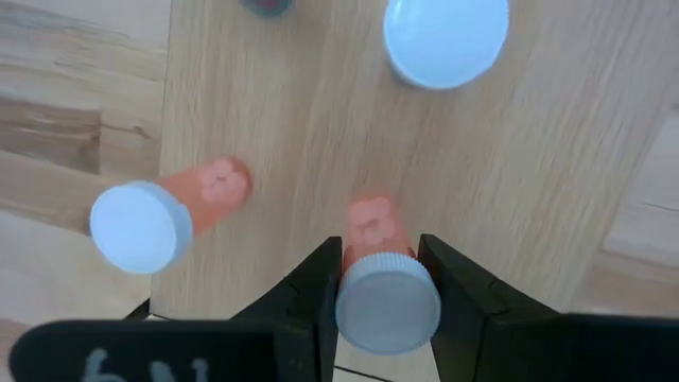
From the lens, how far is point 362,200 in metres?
0.154

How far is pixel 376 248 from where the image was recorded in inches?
3.83

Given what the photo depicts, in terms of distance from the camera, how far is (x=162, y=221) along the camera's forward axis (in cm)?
9.8

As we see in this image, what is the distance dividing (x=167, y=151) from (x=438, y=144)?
124 millimetres

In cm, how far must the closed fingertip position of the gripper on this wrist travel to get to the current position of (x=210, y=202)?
6.4

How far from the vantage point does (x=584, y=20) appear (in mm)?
124

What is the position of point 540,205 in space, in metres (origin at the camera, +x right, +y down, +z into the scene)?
(0.084, 0.005, 0.145)

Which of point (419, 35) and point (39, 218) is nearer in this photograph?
point (419, 35)

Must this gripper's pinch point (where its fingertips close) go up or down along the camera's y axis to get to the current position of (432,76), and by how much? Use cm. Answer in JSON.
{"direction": "up", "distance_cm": 4.4}

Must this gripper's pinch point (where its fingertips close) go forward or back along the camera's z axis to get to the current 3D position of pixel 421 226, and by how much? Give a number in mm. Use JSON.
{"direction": "forward", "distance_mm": 45}

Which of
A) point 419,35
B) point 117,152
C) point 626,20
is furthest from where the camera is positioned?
point 117,152

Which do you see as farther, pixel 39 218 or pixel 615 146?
pixel 39 218

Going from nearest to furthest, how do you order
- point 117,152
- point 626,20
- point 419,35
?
point 419,35 → point 626,20 → point 117,152

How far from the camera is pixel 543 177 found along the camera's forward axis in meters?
0.141

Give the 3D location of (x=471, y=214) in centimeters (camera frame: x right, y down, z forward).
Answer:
(5.6, 1.0, 15.0)

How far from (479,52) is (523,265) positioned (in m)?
0.114

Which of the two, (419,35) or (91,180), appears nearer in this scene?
(419,35)

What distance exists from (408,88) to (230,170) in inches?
3.27

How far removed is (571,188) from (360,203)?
0.288 ft

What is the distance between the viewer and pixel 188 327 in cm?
3.5

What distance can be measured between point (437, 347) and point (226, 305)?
0.128 m

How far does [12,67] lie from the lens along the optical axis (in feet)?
0.658

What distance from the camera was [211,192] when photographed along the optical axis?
132 mm

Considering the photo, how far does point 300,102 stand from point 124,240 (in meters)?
0.085

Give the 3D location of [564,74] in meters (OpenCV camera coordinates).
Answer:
(0.085, -0.045, 0.130)

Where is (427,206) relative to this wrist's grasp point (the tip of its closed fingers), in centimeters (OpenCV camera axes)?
(2.7, -1.2, 4.2)

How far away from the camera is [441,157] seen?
145mm
